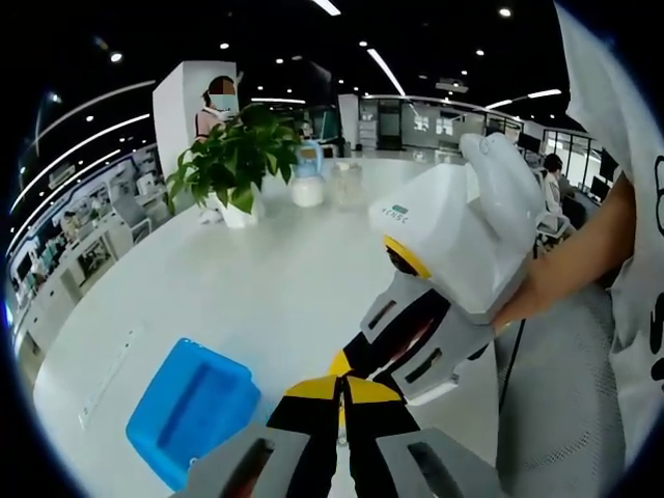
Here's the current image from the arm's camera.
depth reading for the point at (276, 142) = 459 mm
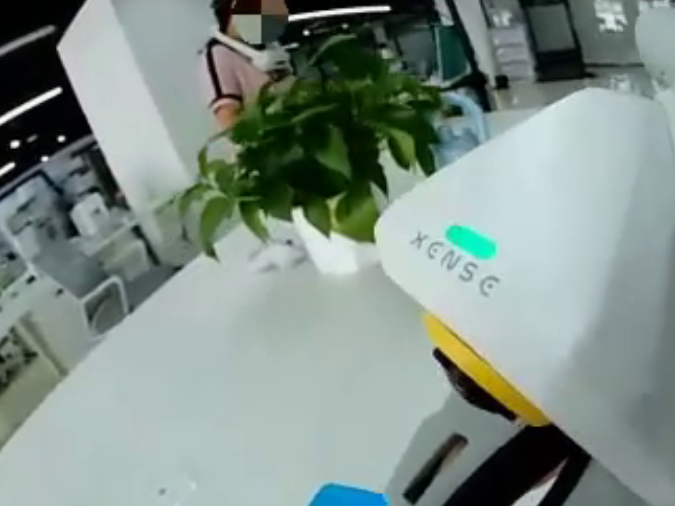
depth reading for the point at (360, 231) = 574 mm
